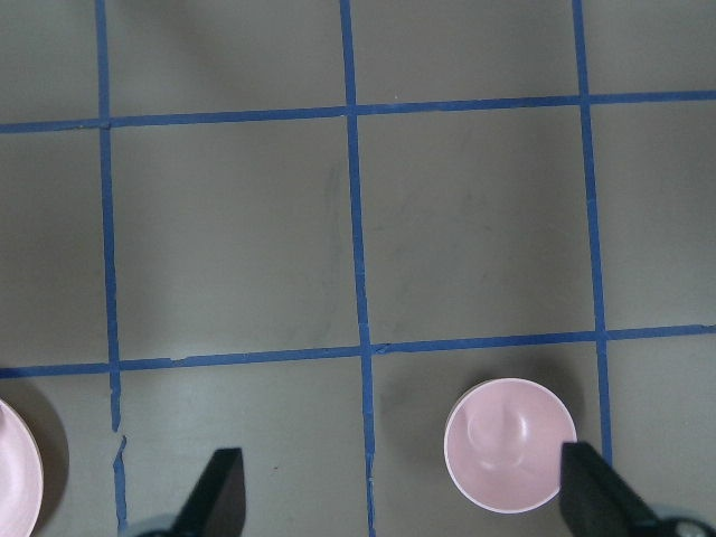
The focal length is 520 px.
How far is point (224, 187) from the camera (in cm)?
50.6
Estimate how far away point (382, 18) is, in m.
0.513
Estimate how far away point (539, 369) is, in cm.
51.5
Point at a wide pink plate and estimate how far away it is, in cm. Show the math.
Position in the image: (508, 427)
Edges: (485, 508), (528, 380)
Size in the image = √((528 - 485)² + (508 - 380)²) = 135 px
Real size ≈ 11.9 cm
Distance from the camera = focal length × real size / size in the image = 520 × 11.9 / 135 = 45.8 cm
